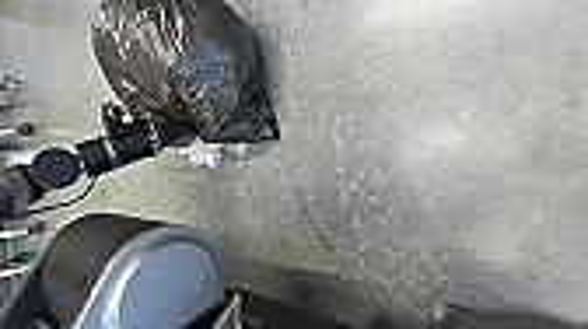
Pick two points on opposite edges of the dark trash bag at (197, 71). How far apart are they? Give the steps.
Actual size ~ 25.4 cm
Opposite edges: (103, 71), (257, 71)
Size in pixels = 257 - 103 = 154 px
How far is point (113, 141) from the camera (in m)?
0.532
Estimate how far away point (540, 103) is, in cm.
33.1
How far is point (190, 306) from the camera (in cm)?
30.4
